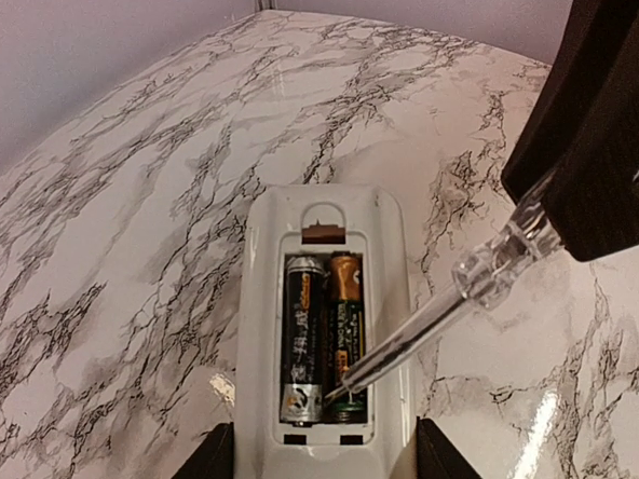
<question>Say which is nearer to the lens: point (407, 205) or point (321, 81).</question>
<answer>Point (407, 205)</answer>
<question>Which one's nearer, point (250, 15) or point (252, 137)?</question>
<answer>Point (252, 137)</answer>
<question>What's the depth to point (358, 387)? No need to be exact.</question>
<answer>Roughly 8 cm</answer>
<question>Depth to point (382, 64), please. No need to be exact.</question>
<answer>Roughly 41 cm</answer>
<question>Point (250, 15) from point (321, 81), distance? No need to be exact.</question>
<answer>Roughly 37 cm</answer>
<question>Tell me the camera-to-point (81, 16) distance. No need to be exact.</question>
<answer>Roughly 39 cm</answer>
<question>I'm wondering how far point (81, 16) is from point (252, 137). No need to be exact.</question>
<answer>Roughly 37 cm</answer>
